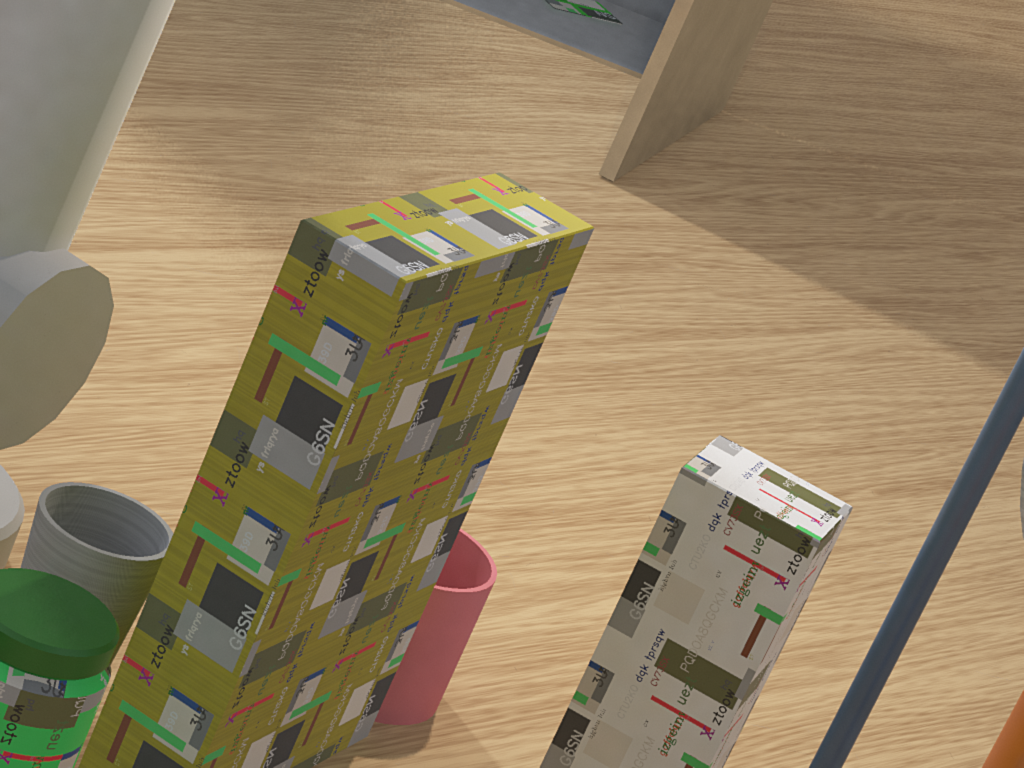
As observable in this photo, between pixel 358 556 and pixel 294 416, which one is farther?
pixel 358 556

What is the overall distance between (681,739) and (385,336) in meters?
0.341

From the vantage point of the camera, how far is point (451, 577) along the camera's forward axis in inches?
63.39

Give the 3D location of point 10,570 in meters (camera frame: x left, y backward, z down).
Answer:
(0.205, -1.241, 0.076)

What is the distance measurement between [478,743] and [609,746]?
3.22 inches

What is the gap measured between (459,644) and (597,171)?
1049 mm

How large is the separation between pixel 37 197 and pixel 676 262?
3.453ft

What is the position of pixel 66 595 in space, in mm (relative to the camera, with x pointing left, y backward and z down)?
(182, -1240, 87)

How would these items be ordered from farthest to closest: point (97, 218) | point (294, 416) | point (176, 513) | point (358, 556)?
point (97, 218), point (176, 513), point (358, 556), point (294, 416)

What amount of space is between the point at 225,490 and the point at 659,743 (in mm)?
311

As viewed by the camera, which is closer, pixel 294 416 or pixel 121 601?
pixel 294 416

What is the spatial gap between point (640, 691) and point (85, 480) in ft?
1.150

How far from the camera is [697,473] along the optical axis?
1.488m

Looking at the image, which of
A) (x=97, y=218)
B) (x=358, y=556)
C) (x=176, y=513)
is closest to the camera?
(x=358, y=556)

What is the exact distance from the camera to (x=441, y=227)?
1.350 meters

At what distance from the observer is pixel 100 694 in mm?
1227

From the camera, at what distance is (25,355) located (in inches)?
57.35

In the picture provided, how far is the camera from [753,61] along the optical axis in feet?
10.212

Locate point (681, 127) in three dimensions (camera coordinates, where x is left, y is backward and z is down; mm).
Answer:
(-152, -2721, -230)

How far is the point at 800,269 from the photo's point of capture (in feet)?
8.340

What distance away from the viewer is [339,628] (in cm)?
142.3

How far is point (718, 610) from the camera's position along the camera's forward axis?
1500mm
